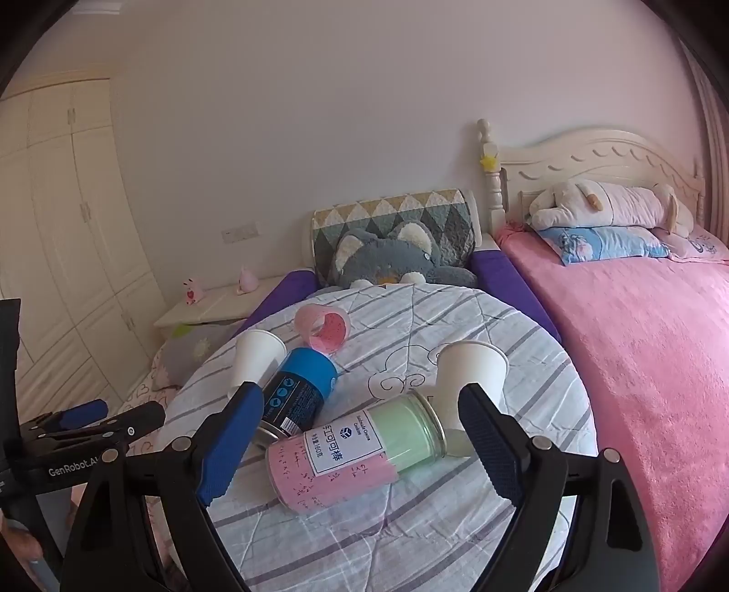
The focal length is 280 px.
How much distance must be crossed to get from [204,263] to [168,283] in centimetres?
43.4

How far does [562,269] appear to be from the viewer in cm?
71.9

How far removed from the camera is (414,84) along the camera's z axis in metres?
0.877

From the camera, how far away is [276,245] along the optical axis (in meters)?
1.389

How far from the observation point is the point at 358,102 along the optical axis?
37.80 inches

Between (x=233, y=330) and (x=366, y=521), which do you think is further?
(x=233, y=330)

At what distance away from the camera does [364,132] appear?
1.035 metres

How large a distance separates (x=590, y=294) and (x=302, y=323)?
2.389ft

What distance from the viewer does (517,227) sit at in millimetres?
1052

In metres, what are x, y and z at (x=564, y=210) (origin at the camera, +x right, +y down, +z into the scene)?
(0.774, -0.386, 0.803)

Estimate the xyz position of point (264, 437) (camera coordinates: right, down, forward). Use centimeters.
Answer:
(-8.6, 11.3, 22.7)

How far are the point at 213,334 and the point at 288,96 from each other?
1138mm

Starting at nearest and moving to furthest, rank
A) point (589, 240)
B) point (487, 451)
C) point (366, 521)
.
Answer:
point (487, 451) → point (366, 521) → point (589, 240)

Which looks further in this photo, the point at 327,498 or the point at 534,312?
the point at 534,312

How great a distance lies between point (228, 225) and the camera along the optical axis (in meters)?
1.379

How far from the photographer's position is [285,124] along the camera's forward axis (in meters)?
1.054

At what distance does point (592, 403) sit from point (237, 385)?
606mm
